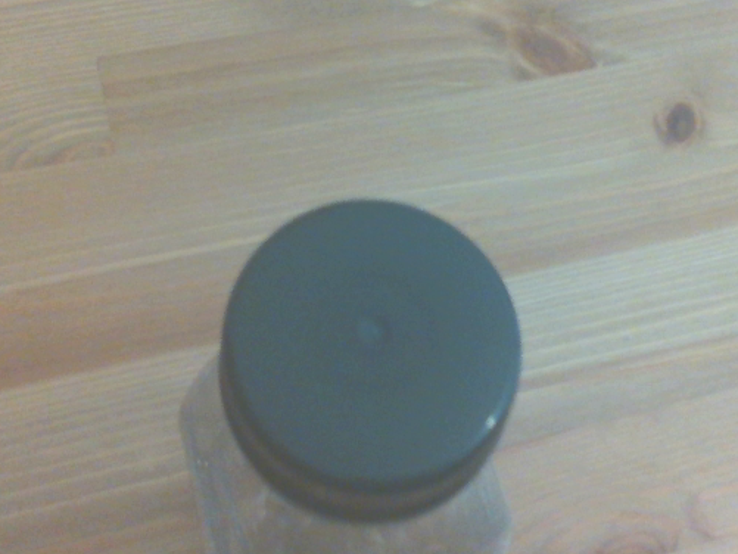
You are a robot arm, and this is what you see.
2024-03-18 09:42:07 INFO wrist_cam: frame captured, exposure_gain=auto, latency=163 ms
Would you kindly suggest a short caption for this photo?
Capped container on a wooden surface
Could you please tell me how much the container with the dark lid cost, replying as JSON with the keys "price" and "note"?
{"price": null, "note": "The price can't be told from the photo."}
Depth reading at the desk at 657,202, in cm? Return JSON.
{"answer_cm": 34.8}
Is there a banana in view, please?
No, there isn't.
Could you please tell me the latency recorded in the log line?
163 ms
